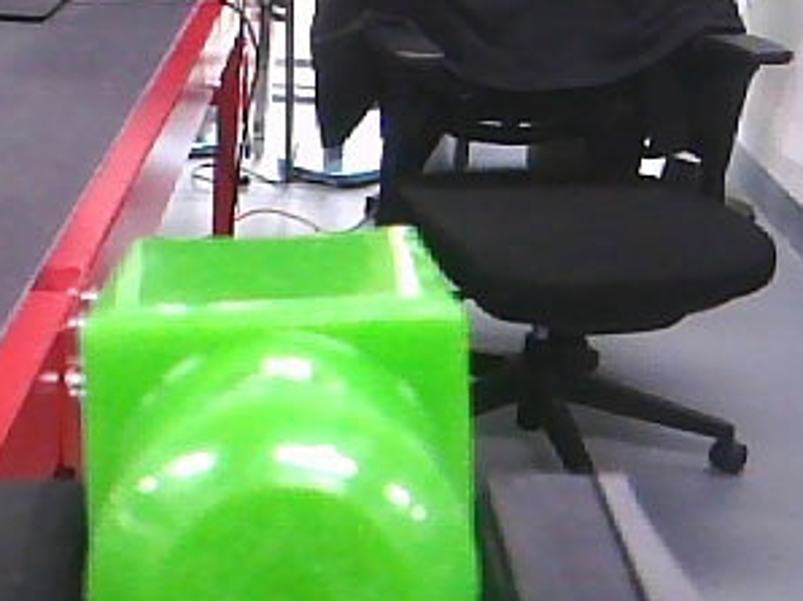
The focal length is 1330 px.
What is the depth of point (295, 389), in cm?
9.5
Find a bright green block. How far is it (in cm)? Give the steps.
Pixel: (278, 427)
Edge pixels: (88, 570), (476, 558)
Apparent size = sqrt((476 - 88)**2 + (570 - 558)**2) = 388 px
Actual size ~ 2.6 cm
Depth = focal length * actual size / apparent size = 1330 * 2.6 / 388 = 8.9 cm
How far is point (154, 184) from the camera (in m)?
1.164
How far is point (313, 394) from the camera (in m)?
0.095
